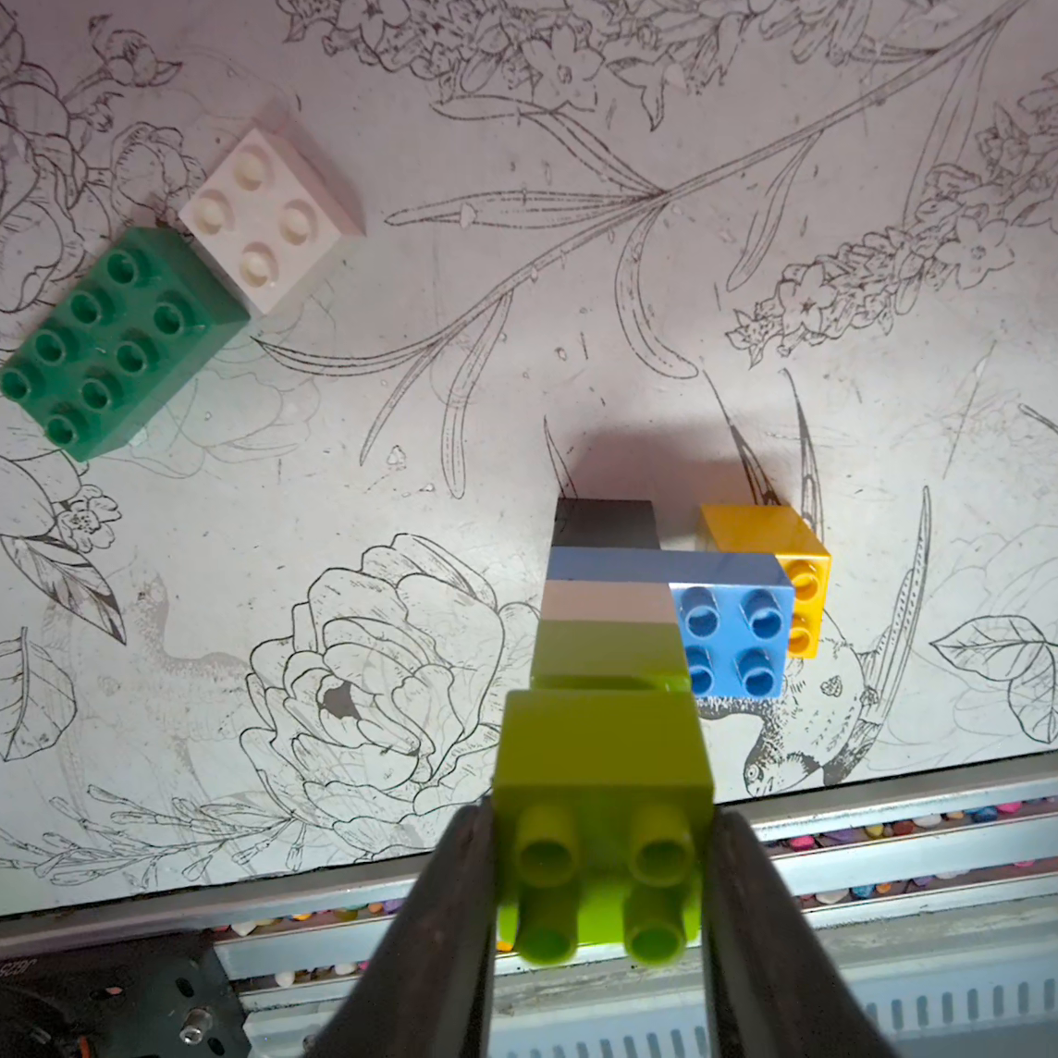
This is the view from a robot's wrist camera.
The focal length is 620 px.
**Packing a shelf left to right in the order shown in the photo, does the lime square brick @ (x=604, y=770) go in after or before the white square brick @ (x=264, y=215)?**
After

**If this photo were rotated a quarter turn clockwise, would the white square brick @ (x=264, y=215) end up above or below the lime square brick @ (x=604, y=770)?**
Above

**Suppose a person claims the white square brick @ (x=264, y=215) is farther from the lens than the lime square brick @ (x=604, y=770). Is that person right or wrong?**
Right

**Suppose a laser rangefinder on the camera measures both. Which reflection returns later, the lime square brick @ (x=604, y=770) or the white square brick @ (x=264, y=215)?**
The white square brick

